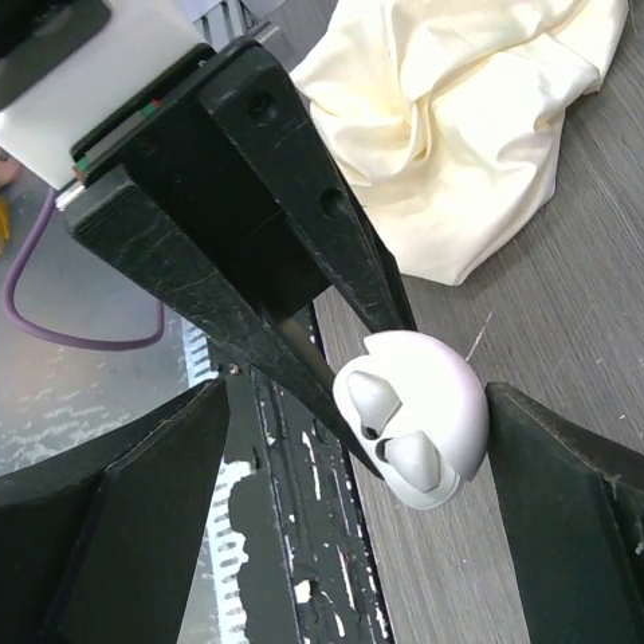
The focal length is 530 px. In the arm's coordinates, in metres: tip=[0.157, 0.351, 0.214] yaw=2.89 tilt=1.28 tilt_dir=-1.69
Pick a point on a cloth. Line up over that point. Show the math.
Cloth: pixel (439, 97)
Going straight down, the gripper lands at: (355, 391)
Gap right in the picture ≈ -0.002 m
Gap up in the picture ≈ 0.228 m
Picture right, in the arm's axes = (cos(yaw), sin(yaw)) = (cos(2.89), sin(2.89)) = (-0.969, 0.249)
Picture up, in the arm's axes = (-sin(yaw), cos(yaw)) = (-0.249, -0.969)
Move = gap right * picture right + gap up * picture up = -0.002 * (-0.969, 0.249) + 0.228 * (-0.249, -0.969) = (-0.055, -0.221) m
Goal = tip + move = (0.157, 0.351) + (-0.055, -0.221) = (0.102, 0.130) m
Length of the move = sqrt((-0.055)^2 + (-0.221)^2) = 0.228 m
Lined up already (within 0.02 m)? 0.228 >= 0.02, so no
